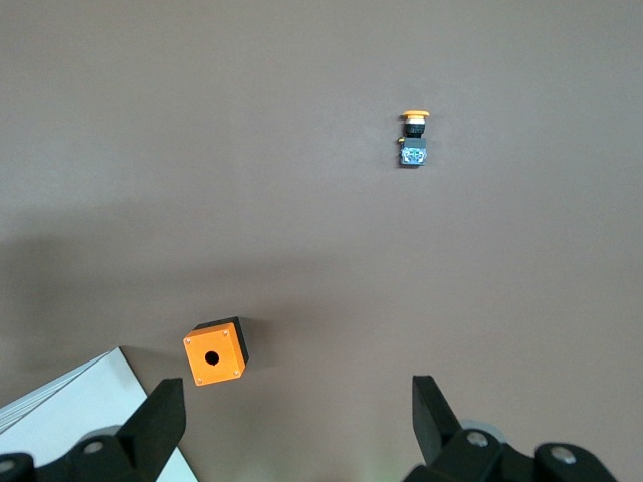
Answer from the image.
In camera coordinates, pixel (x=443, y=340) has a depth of 63cm.
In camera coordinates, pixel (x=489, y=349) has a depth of 63cm.
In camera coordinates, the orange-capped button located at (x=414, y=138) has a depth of 57cm.
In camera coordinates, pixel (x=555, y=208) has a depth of 60cm.
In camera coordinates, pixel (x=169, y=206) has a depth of 62cm.
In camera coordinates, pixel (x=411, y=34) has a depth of 57cm.
